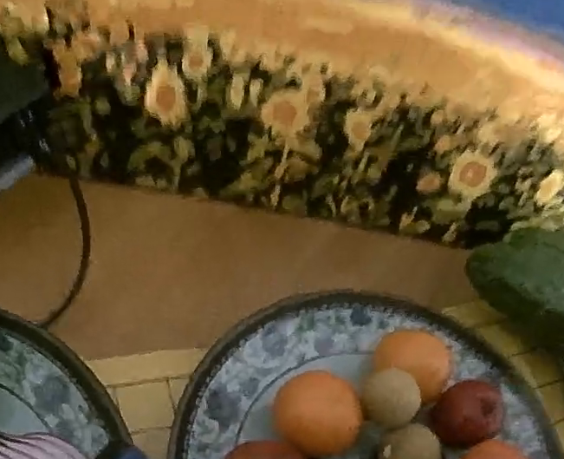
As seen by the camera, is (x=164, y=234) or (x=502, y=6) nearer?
(x=502, y=6)

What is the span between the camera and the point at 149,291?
0.260m

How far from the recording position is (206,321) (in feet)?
0.836

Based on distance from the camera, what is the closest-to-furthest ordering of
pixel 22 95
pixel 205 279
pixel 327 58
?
1. pixel 22 95
2. pixel 327 58
3. pixel 205 279

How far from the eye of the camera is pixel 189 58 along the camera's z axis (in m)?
0.254

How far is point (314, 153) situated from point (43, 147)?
0.468ft

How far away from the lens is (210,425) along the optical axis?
0.657 ft

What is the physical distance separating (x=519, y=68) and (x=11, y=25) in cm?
26.3

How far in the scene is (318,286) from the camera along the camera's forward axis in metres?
0.285

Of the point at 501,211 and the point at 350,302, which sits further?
the point at 501,211

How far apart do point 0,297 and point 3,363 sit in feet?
0.159

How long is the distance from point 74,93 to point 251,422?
0.631ft

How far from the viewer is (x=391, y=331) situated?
0.251 meters

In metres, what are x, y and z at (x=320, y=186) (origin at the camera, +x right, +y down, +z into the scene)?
(0.022, -0.025, 0.304)

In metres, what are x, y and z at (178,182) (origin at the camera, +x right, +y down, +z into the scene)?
(-0.061, -0.028, 0.307)

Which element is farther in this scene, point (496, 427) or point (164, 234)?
point (164, 234)

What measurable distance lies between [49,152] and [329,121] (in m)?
0.143

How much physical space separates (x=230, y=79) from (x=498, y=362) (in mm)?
196

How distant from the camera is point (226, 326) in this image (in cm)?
25.5

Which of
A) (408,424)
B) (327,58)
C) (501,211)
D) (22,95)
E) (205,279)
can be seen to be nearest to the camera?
(408,424)

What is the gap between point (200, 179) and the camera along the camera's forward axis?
304 mm

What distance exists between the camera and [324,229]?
31.8 centimetres

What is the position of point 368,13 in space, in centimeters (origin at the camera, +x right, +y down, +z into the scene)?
(3.7, -10.3, 23.3)
